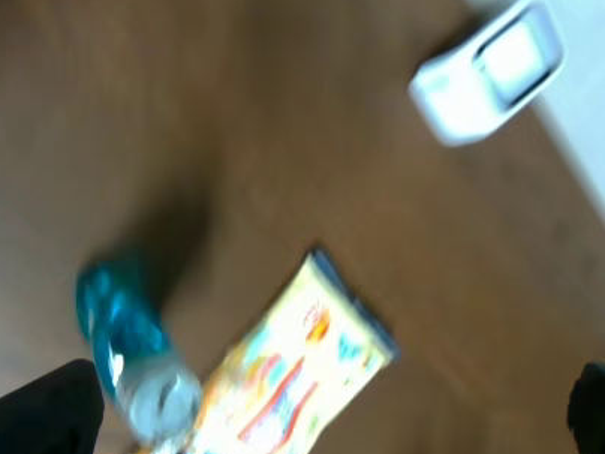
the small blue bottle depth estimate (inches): 9.9
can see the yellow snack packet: YES
